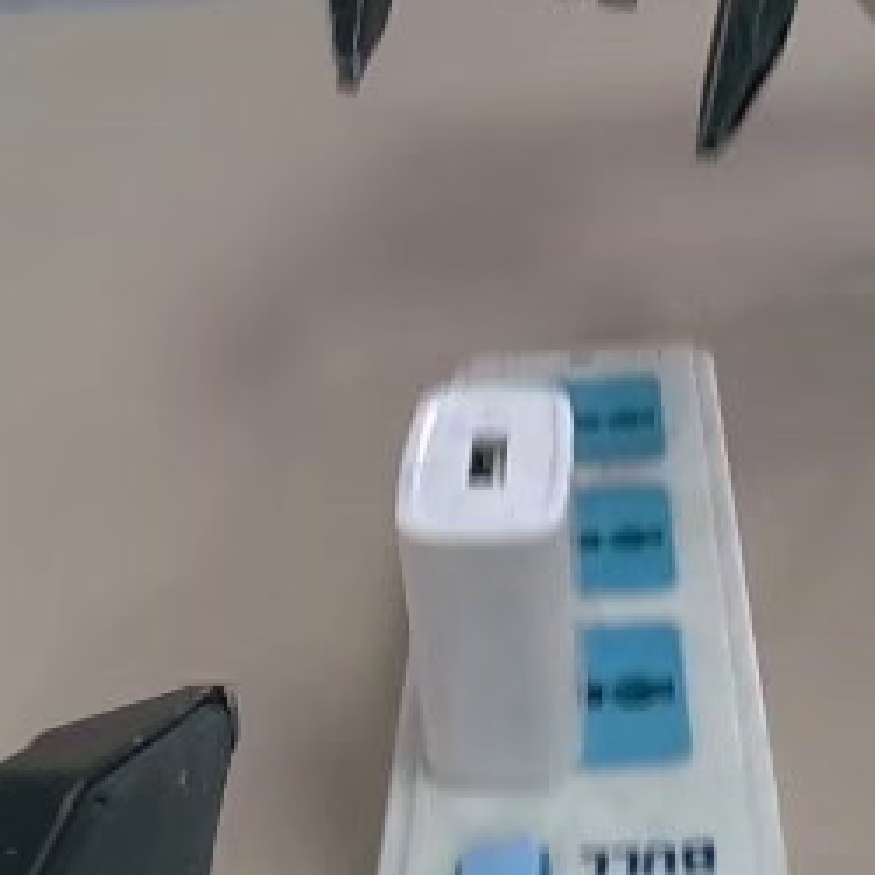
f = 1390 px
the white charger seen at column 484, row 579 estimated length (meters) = 0.060
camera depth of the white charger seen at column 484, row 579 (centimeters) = 18.2
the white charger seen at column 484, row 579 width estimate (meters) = 0.023
